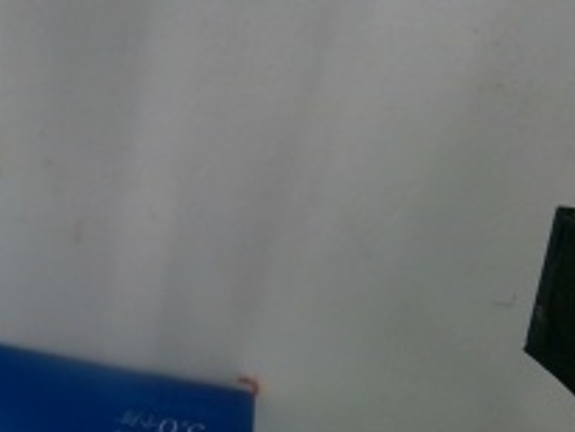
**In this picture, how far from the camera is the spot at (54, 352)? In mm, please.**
Roughly 245 mm from the viewpoint.

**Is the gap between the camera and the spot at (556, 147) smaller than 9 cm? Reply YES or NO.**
NO.

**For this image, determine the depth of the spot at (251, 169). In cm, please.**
The spot at (251, 169) sits about 21 cm away.

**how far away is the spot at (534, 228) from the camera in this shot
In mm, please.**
The spot at (534, 228) sits about 227 mm away.

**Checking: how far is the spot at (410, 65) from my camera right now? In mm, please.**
200 mm, roughly.

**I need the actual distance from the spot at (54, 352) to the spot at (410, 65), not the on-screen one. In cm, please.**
They're about 18 cm apart.

